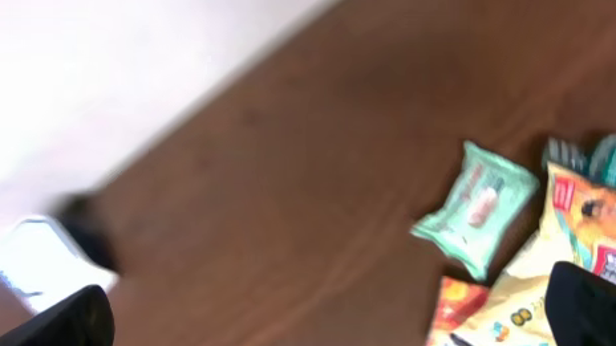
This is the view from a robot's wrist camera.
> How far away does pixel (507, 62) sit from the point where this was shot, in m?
0.528 metres
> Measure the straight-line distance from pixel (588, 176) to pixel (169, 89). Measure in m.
0.529 metres
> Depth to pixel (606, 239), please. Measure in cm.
35.5 centimetres
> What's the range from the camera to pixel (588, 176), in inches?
17.0 inches
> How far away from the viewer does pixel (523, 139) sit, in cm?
48.7 centimetres
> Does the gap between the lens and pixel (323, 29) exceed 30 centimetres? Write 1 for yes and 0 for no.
1
